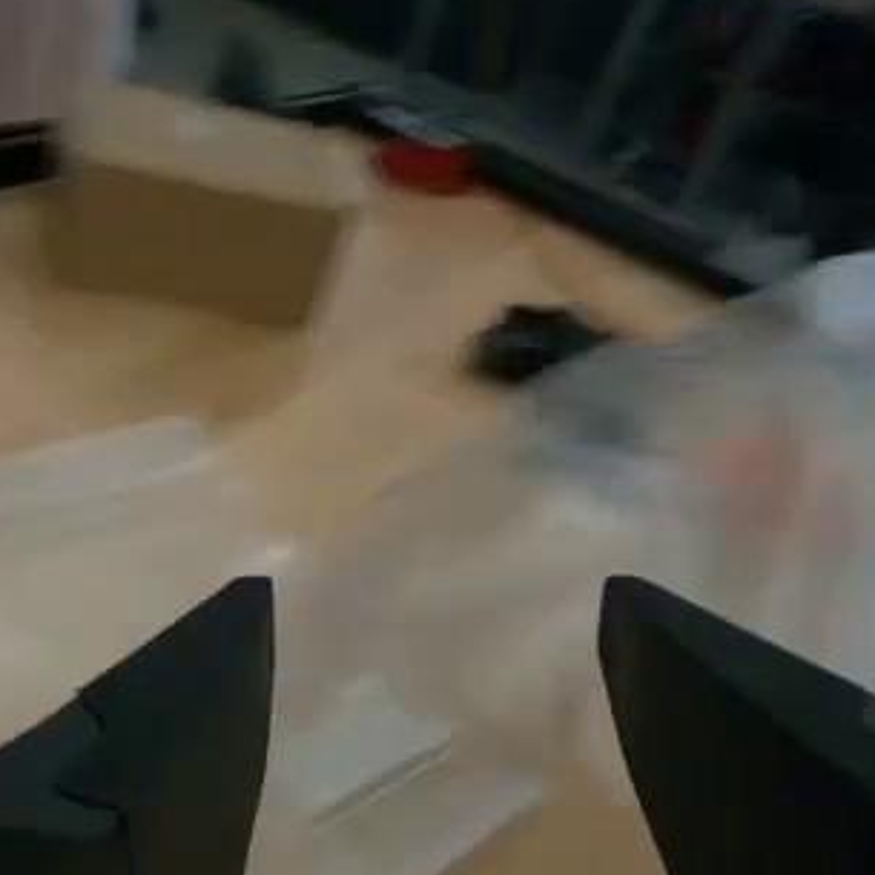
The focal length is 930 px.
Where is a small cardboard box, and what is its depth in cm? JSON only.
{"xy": [207, 190], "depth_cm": 33.6}
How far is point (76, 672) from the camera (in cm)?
20.0
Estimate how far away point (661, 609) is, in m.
0.09
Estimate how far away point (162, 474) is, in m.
0.27
